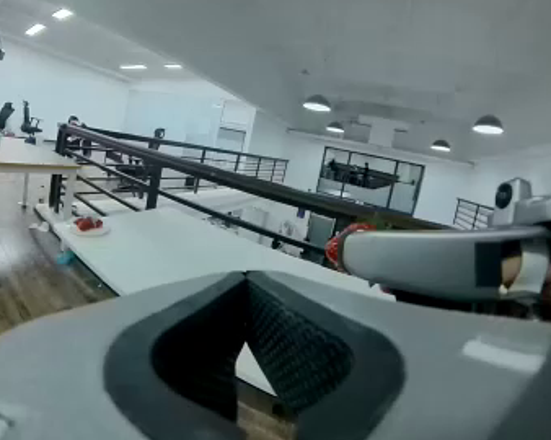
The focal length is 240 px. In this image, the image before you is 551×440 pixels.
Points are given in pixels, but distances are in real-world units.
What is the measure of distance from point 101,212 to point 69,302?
0.731 m

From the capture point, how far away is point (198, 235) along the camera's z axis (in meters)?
1.019

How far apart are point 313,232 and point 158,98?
711.4cm

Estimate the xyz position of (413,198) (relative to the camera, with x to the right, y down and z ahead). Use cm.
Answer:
(454.9, -56.0, 776.1)

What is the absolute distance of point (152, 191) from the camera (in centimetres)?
141.3

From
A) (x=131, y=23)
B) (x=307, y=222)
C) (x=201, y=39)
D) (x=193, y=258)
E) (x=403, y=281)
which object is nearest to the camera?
(x=403, y=281)

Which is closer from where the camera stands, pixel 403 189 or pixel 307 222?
pixel 403 189

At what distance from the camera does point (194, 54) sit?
2971 mm

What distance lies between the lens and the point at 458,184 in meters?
7.306

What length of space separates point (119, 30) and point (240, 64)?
260.6 cm

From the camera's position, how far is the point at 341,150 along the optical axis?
7701 mm

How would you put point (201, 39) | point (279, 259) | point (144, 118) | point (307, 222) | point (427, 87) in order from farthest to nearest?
point (307, 222), point (144, 118), point (427, 87), point (201, 39), point (279, 259)

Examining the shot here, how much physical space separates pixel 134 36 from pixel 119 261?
285.1 centimetres

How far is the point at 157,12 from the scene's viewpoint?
2.056 metres

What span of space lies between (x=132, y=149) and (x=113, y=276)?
45.23 inches

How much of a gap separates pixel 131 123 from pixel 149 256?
688.9 cm

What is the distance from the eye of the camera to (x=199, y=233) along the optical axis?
103.2 centimetres

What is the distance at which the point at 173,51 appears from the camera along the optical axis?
103.36 inches

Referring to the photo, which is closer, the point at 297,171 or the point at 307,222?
the point at 297,171

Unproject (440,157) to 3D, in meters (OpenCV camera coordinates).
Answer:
(5.309, -1.728, 7.025)

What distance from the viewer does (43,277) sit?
52.09 inches

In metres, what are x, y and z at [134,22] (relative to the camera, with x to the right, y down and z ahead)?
(-1.597, -2.190, 1.908)

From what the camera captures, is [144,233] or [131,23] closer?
[144,233]
